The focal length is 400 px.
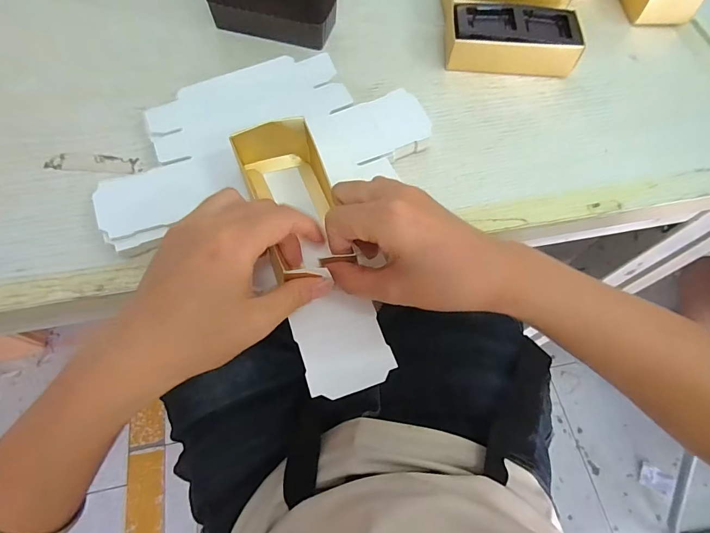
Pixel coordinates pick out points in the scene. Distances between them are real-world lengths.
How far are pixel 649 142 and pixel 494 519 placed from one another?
0.325m

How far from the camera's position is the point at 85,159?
0.316 m

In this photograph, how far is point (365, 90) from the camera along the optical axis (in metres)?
0.359

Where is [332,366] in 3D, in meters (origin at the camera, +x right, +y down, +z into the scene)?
(-0.013, 0.059, 0.236)

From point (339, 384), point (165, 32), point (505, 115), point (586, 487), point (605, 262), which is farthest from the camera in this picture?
point (586, 487)

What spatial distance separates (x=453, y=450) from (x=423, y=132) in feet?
0.851

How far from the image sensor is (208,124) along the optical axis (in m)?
0.318

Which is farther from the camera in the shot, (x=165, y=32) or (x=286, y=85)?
(x=165, y=32)

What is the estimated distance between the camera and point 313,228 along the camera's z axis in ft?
0.768

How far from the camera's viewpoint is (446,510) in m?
0.265

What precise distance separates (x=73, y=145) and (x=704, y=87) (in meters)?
0.555

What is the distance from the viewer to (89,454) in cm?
18.9

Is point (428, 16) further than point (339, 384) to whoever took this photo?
Yes

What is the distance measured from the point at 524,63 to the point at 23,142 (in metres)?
0.428

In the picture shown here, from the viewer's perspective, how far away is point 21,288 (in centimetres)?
26.6

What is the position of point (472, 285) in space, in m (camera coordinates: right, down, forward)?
(0.063, 0.010, 0.216)

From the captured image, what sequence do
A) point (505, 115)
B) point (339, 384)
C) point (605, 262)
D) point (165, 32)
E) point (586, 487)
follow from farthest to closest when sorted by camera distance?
1. point (586, 487)
2. point (605, 262)
3. point (165, 32)
4. point (505, 115)
5. point (339, 384)

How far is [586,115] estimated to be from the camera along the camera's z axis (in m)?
0.356

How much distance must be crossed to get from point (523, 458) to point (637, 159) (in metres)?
0.275

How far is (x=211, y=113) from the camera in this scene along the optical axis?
0.321m

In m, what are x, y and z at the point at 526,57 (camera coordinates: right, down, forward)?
(0.153, -0.186, 0.359)

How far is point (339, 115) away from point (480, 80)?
5.73 inches

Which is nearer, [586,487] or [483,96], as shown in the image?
[483,96]
